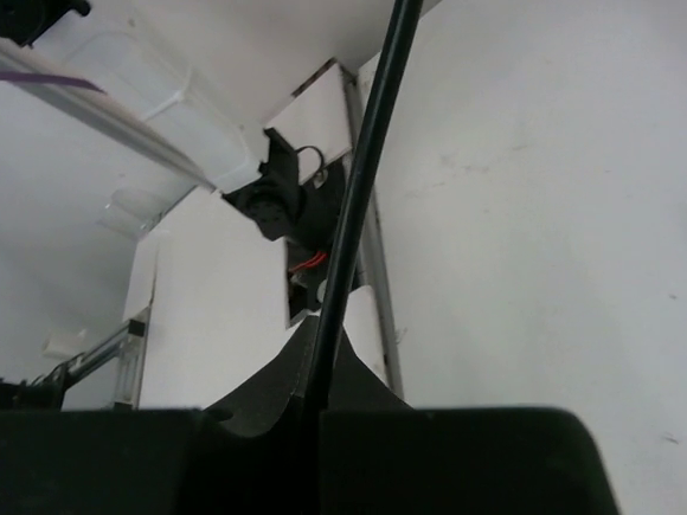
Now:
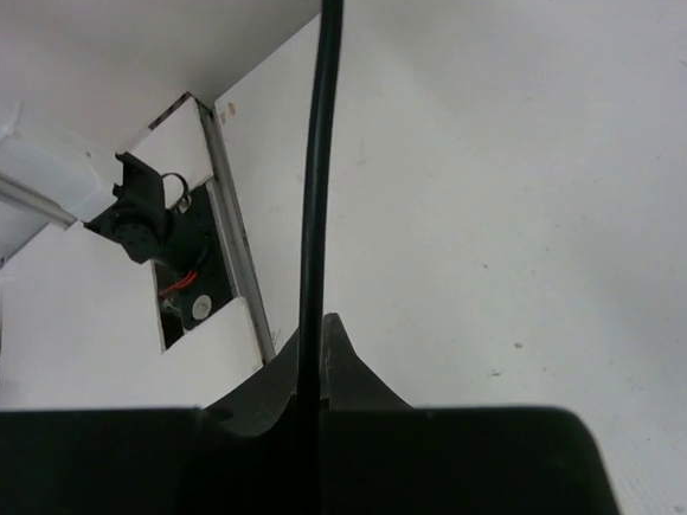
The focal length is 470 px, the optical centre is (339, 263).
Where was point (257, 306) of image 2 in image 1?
[384, 297]
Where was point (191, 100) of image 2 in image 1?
[335, 66]
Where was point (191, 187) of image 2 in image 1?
[327, 161]
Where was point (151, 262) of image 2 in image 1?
[282, 239]
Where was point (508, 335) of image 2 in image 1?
out of view
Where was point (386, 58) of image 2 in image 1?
[563, 19]
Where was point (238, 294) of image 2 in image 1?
[365, 282]
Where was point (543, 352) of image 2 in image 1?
out of view
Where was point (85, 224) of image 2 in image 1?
[224, 195]
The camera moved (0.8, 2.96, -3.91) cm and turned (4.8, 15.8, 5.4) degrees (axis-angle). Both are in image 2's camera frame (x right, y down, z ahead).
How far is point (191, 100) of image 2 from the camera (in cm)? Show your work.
Match in image 1: (335, 66)
Lens distortion: small
With the camera's turn undone = (335, 66) rotated by (-4.8, -15.8, -5.4) degrees = (187, 111)
Parallax in y = 111 − 100 = 11 px
Pixels from centre = 111 − 263 = -152 px
Depth = (focal length × move down − pixels from centre × move ahead) / parallax = (470 × 2.96 − (-152) × (-3.91)) / 11 = (1391.2 − 594.32) / 11 = 796.88 / 11 = 72.4 cm
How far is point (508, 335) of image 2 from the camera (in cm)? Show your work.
Match in image 1: out of view, so can't triangulate
Estimated depth ≈ 35.2 cm
